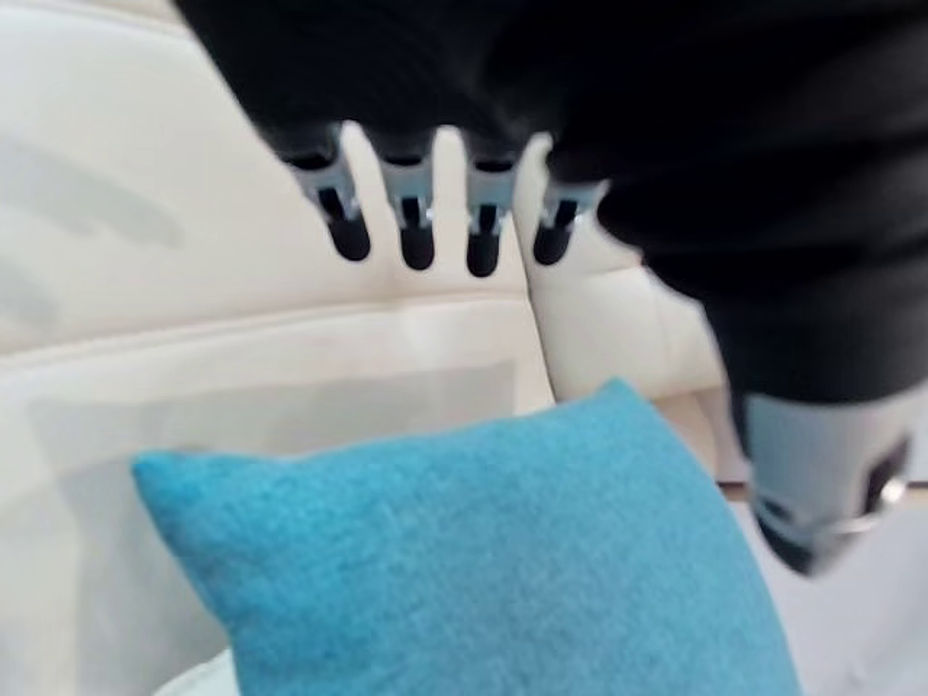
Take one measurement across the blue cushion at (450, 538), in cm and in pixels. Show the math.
Actual size ~ 22.1 cm
Endpoints: (163, 538), (744, 538)
Size in the image = 744 - 163 = 581 px
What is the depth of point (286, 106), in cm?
6.5
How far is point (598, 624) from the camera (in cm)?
12.3
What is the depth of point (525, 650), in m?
0.122
